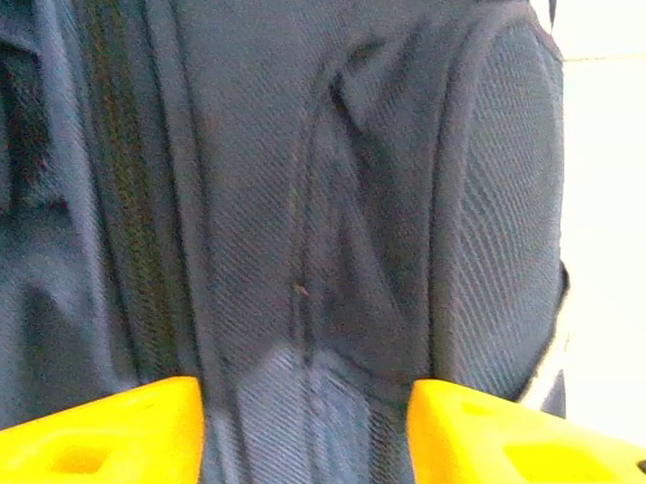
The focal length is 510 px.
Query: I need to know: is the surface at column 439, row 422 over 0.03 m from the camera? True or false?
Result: true
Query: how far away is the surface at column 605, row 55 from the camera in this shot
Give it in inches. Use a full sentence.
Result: From where the picture was taken, the surface at column 605, row 55 is about 24.7 in away.
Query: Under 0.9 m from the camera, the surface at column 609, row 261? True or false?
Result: true
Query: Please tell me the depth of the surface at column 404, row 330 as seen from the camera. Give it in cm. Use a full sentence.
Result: The distance from the camera to the surface at column 404, row 330 is 10.4 cm.
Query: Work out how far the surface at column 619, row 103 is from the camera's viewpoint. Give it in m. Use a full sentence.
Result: The camera sees the surface at column 619, row 103 at a depth of 0.615 m.
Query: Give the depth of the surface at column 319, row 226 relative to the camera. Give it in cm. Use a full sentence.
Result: The surface at column 319, row 226 has a depth from the camera of 11.1 cm.
